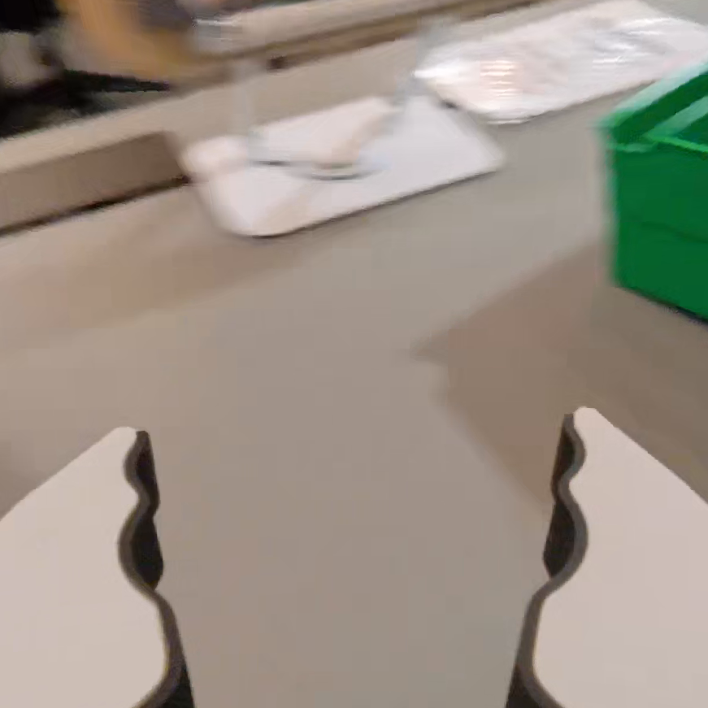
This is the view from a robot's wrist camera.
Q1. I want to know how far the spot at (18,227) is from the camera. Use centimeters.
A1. It's roughly 55.8 cm from the lens.

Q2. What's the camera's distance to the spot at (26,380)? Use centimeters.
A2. I'd say 41.5 cm.

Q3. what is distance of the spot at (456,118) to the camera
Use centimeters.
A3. Roughly 64.2 cm.

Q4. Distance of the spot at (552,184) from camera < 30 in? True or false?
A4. True.

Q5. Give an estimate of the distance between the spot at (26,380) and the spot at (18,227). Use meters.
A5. Around 0.196 m, point to point.

